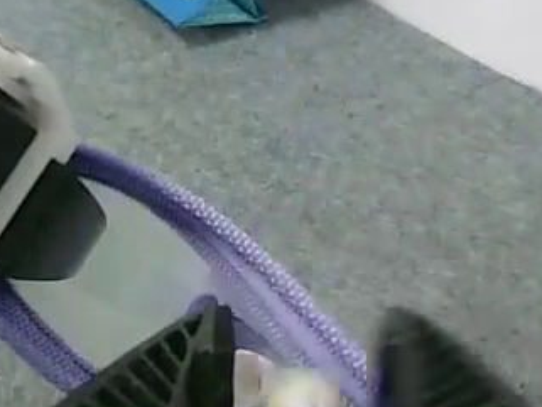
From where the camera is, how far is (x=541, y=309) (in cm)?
37.4

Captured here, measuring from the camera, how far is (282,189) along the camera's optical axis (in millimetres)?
425

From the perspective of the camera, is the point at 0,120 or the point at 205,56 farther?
the point at 205,56

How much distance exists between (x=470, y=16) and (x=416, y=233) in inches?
8.89

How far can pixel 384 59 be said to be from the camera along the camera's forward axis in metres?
0.522

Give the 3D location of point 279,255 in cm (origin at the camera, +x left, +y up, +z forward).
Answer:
(-0.4, -2.7, 39.1)

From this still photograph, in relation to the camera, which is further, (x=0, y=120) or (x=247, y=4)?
(x=247, y=4)

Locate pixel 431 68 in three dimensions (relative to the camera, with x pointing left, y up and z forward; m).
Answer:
(-0.111, 0.093, 0.518)

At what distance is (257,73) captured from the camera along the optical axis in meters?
0.502

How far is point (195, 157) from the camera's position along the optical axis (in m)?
0.440

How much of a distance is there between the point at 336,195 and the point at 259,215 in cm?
4.7

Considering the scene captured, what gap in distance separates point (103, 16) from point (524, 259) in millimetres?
333

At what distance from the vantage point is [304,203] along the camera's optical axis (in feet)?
1.371

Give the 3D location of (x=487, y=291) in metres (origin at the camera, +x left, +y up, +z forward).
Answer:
(-0.109, -0.044, 0.380)

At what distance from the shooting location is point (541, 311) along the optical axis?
0.373 metres

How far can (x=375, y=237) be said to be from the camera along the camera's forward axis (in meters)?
0.402

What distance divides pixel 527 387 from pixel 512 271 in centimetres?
6.9

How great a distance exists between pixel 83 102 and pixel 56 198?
297 millimetres

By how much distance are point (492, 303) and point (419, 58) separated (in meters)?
0.214

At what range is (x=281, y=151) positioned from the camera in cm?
44.7
